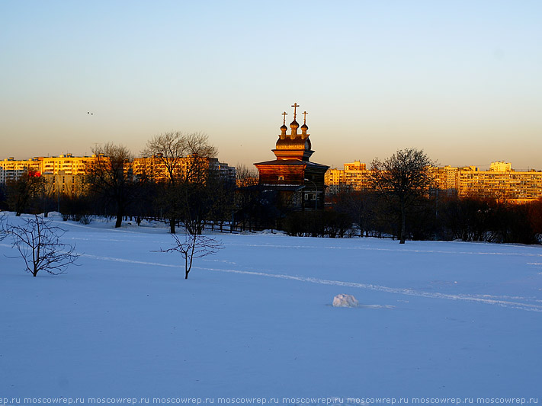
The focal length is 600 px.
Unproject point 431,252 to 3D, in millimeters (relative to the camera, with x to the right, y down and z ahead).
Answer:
(8018, 2470, 29887)

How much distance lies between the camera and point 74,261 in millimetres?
19719

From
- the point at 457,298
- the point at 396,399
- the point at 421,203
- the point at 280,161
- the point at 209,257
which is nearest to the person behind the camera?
the point at 396,399

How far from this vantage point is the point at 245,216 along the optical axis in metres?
54.6

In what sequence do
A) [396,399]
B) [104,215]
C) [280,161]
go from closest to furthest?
[396,399], [280,161], [104,215]

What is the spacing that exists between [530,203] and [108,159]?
36.1 metres

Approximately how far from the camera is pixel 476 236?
1771 inches

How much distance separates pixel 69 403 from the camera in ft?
19.7

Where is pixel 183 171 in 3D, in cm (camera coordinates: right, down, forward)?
(-759, -277, 5158)

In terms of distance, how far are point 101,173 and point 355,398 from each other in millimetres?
49951

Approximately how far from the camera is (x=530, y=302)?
44.5 feet

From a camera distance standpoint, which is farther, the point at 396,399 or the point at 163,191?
the point at 163,191

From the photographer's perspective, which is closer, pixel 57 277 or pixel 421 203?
pixel 57 277

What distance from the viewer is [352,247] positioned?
106 ft

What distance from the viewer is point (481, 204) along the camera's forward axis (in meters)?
44.4

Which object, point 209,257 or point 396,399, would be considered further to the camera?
point 209,257

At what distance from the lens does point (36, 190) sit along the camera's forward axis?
76.1 m

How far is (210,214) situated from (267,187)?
10247 millimetres

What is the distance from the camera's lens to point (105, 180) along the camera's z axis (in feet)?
178

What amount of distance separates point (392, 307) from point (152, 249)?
56.2 feet

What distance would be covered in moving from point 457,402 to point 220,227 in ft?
149

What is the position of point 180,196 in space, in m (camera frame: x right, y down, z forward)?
(-7.07, -0.48, 46.43)

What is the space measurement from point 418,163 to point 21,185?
152 ft
